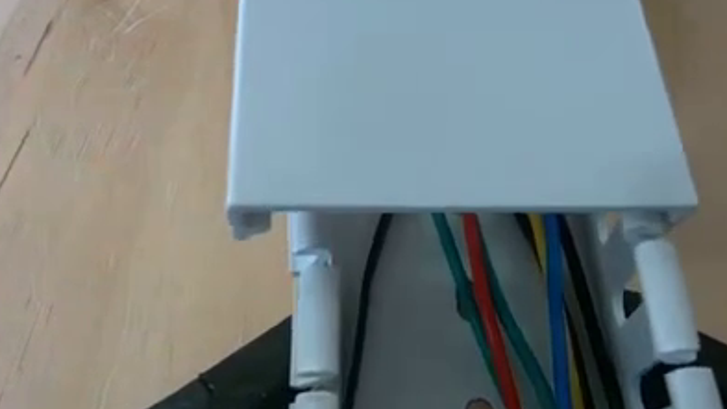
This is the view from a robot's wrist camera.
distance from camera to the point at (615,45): 8.2 cm
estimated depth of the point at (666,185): 7.2 cm
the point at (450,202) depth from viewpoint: 7.1 cm
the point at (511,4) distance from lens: 8.5 cm
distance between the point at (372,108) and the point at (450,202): 1.6 cm
